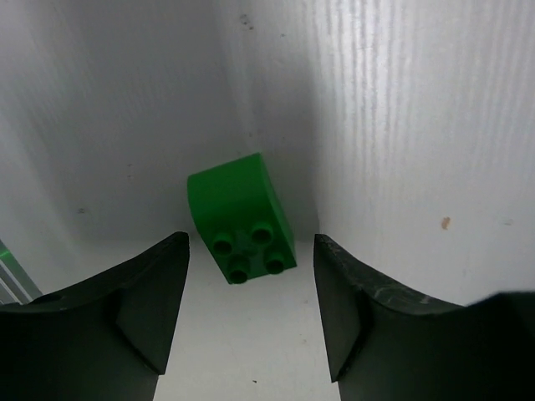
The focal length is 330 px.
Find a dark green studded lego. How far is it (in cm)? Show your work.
Location: (242, 225)
Edge pixels: (218, 166), (262, 274)
Size in pixels = √((262 - 218)² + (274 - 166)²) = 117 px
Actual size ≈ 4.9 cm
Depth = focal length × actual size / size in pixels = 330 × 4.9 / 117 = 13.8 cm
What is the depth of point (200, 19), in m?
0.11
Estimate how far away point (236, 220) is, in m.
0.12
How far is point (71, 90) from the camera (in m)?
0.12
